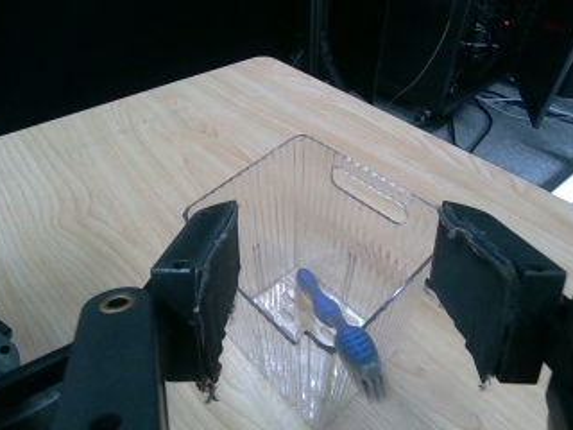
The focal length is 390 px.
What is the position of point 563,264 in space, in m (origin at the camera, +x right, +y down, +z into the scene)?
(0.226, 0.040, 0.309)

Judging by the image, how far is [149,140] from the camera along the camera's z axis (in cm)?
45.1

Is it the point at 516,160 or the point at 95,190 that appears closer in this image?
the point at 95,190

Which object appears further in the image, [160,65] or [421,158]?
[160,65]

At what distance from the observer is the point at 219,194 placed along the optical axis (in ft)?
0.702

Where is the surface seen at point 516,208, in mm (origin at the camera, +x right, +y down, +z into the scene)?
(217, -6, 358)

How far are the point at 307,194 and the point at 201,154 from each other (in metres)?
0.210

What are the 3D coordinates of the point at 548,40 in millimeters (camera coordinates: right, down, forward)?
(979, -652, 1408)

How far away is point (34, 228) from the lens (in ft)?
1.138

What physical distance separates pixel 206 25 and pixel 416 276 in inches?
44.76

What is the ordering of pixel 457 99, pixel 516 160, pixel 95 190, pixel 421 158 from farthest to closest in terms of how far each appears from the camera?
pixel 457 99 → pixel 516 160 → pixel 421 158 → pixel 95 190

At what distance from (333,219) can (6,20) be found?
2.854ft

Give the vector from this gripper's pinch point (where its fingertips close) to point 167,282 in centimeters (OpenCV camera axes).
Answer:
(-3.4, 0.6, -3.9)

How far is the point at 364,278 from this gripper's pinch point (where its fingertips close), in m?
0.159

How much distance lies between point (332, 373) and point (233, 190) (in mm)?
111

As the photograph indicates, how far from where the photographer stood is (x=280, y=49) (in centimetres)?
137.9

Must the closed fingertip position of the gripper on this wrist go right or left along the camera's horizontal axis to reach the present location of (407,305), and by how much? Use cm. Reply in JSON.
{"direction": "right", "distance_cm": 4.5}

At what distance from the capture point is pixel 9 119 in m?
0.856

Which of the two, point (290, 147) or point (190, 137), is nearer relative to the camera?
point (290, 147)

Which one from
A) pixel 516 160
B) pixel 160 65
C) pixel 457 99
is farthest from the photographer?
pixel 457 99

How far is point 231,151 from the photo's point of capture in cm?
43.4

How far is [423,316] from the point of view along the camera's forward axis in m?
0.276

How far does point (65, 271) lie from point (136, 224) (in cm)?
6.7

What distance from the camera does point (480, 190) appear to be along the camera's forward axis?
0.378 m

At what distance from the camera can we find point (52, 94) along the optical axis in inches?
35.32

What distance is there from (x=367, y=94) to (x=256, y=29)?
1.631 ft

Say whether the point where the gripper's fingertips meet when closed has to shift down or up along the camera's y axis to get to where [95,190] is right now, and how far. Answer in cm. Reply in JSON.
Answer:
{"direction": "up", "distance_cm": 3.0}
